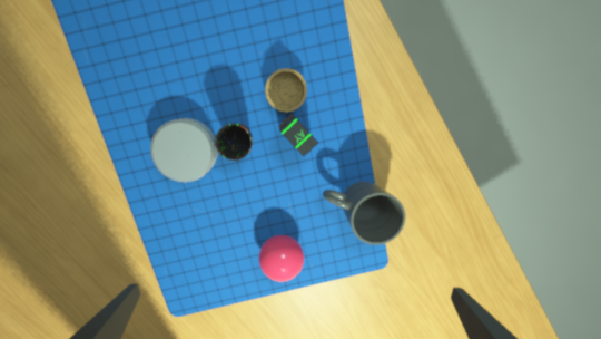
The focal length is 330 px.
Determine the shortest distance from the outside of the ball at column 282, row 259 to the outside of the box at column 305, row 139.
around 5 inches
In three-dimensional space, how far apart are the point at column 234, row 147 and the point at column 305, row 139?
around 5 inches
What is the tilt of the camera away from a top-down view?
around 13°
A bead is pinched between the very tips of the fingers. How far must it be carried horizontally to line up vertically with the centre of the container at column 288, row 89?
around 3 inches
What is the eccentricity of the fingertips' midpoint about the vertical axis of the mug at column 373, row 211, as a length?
around 6 inches
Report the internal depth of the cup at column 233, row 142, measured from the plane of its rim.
around 3 inches
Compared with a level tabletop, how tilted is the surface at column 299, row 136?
around 0°
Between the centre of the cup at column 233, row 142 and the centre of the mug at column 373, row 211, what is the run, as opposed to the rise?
around 8 inches
